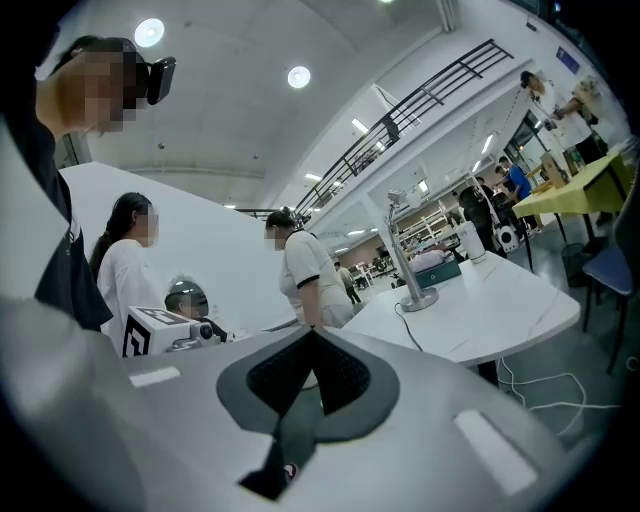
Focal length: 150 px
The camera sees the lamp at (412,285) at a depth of 1.6 feet.
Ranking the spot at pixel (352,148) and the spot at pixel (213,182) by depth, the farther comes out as the spot at pixel (213,182).
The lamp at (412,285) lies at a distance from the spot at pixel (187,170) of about 19.8 feet.
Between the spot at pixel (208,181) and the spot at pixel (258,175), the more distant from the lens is the spot at pixel (258,175).
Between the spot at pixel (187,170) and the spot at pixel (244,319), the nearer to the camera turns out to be the spot at pixel (244,319).
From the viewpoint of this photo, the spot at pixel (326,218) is 13.2 feet away.
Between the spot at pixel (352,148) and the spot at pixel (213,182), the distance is 15.8 feet.
